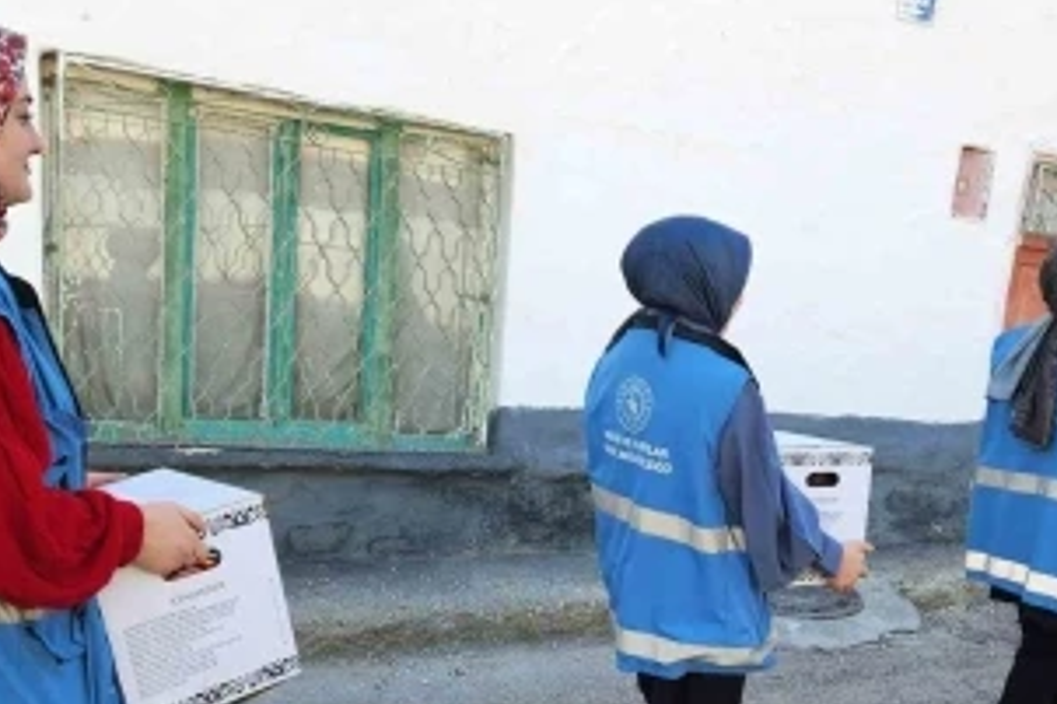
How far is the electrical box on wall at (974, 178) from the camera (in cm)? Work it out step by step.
Edges: (979, 146), (966, 219)
Real span ≈ 36.0 cm
Span in the image = √((979 - 966)² + (219 - 146)²) = 74 px
Focal length ≈ 1340 px
Depth = focal length × real span / span in the image = 1340 × 36.0 / 74 = 651.9 cm
